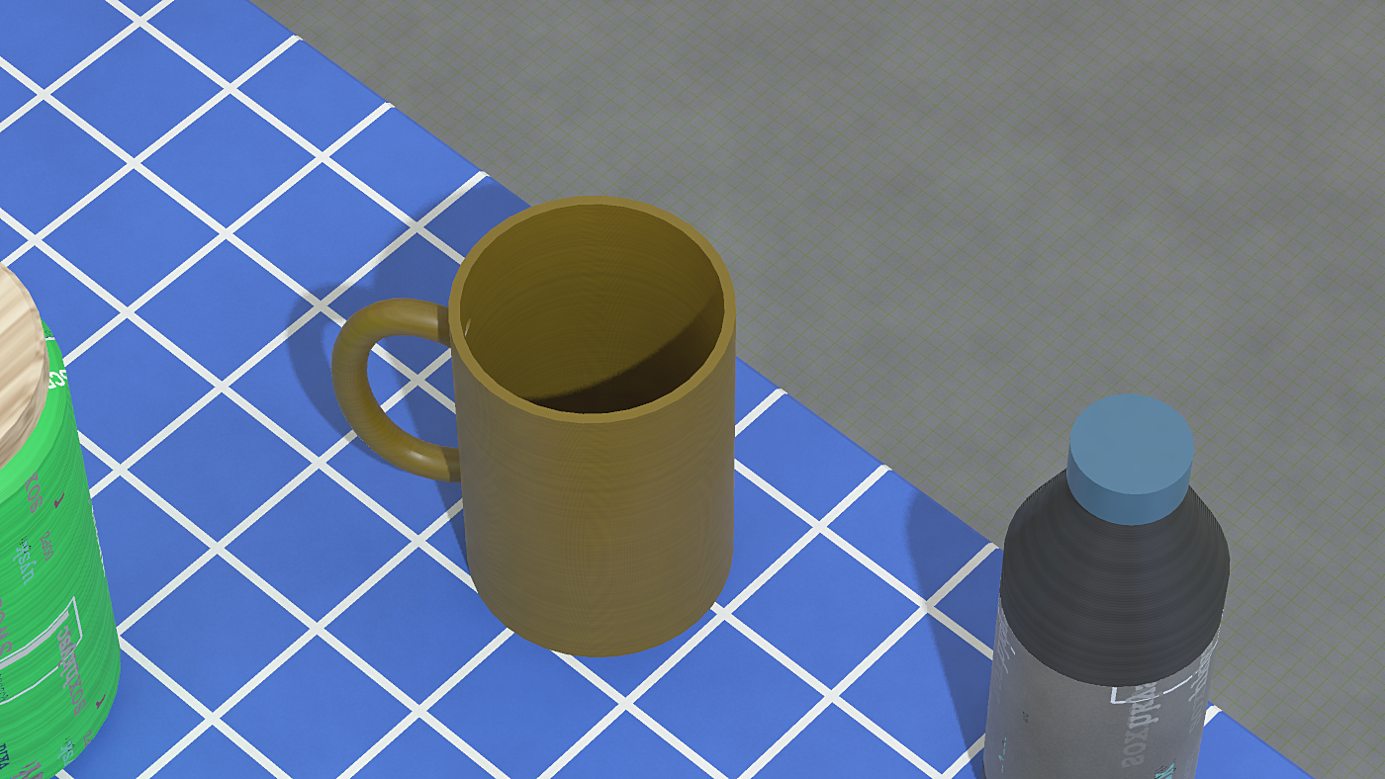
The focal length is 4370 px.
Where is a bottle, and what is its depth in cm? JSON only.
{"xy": [1108, 608], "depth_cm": 107.2}
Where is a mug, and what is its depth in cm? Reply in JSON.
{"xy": [570, 486], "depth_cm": 114.5}
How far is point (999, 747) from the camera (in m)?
1.15
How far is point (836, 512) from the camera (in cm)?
123.9
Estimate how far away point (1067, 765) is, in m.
1.12
